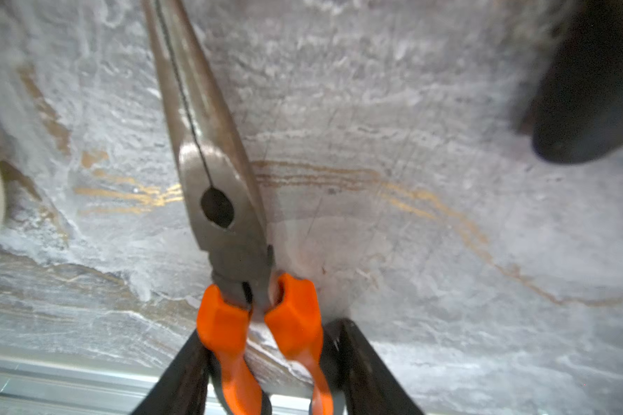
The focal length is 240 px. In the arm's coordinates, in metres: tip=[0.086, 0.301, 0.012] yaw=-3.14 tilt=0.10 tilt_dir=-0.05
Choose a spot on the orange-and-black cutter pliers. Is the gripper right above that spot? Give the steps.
Orange-and-black cutter pliers: pixel (283, 300)
Going straight down, the gripper lands at: (281, 324)
Gap right in the picture ≈ 0.002 m
Gap up in the picture ≈ 0.027 m
Picture right, in the arm's axes = (cos(yaw), sin(yaw)) = (cos(-3.14), sin(-3.14)) = (-1.000, -0.002)
Picture up, in the arm's axes = (-sin(yaw), cos(yaw)) = (0.002, -1.000)
Move = gap right × picture right + gap up × picture up = 0.002 × (-1.000, -0.002) + 0.027 × (0.002, -1.000) = (-0.002, -0.027) m
New position = tip + move = (0.086, 0.301) + (-0.002, -0.027) = (0.084, 0.274) m
Distance to move = √((-0.002)² + (-0.027)²) = 0.027 m
Lined up (within 0.02 m)? 0.027 ≥ 0.02, so no
